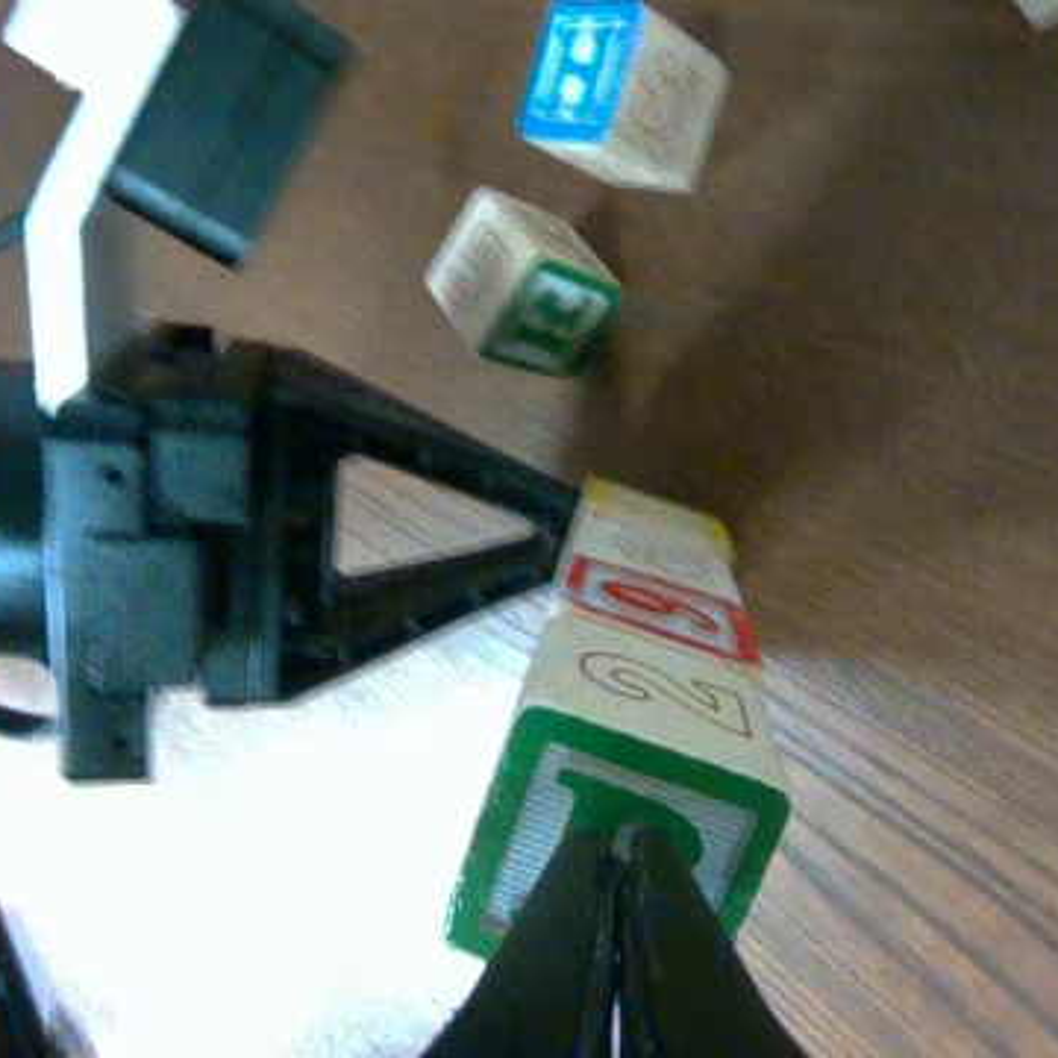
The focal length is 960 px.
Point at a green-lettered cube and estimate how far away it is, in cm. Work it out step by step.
Pixel: (524, 289)
Endpoints: (444, 241), (598, 333)
Size in the image = √((598 - 444)² + (333 - 241)²) = 179 px
Actual size ≈ 4.4 cm
Depth = focal length × actual size / size in the image = 960 × 4.4 / 179 = 23.6 cm
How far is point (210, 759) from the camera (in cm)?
36.2
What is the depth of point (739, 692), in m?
0.118
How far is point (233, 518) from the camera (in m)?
0.152
